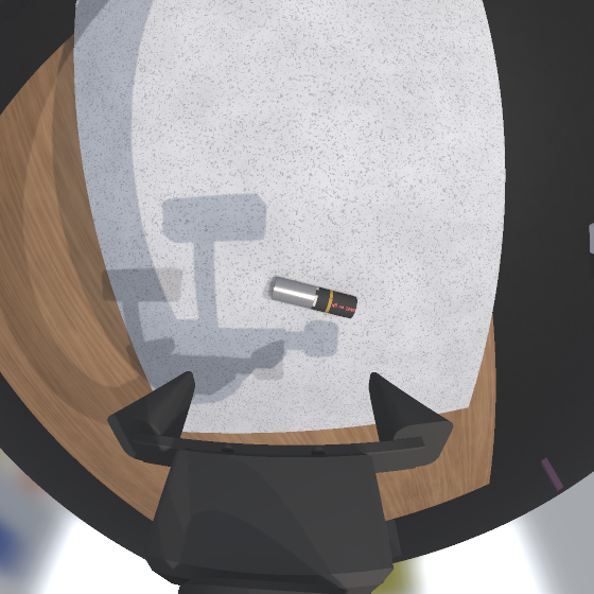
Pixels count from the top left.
Between the battery at <314, 297> and point <514, 449>, the lens is nearest to the battery at <314, 297>.
The estimated distance from the battery at <314, 297> to point <504, 308> is 141.1 centimeters.
The estimated depth of point <511, 329> from the camera is 128.0 centimeters.
The distance separating point <514, 449> and point <384, 255> is roughly 254.0 centimeters.
